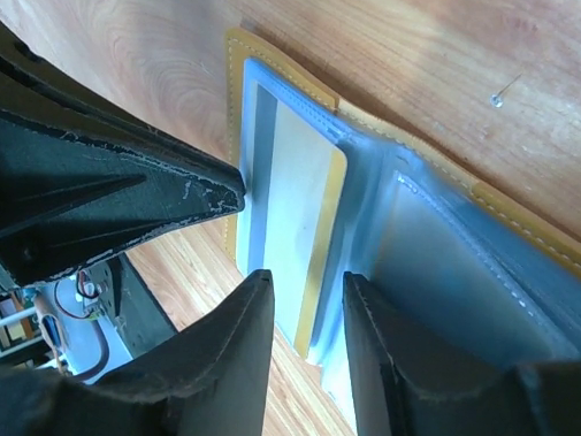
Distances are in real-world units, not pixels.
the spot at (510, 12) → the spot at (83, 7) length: 25.9cm
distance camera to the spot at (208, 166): 17.1cm
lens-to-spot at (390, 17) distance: 11.9cm
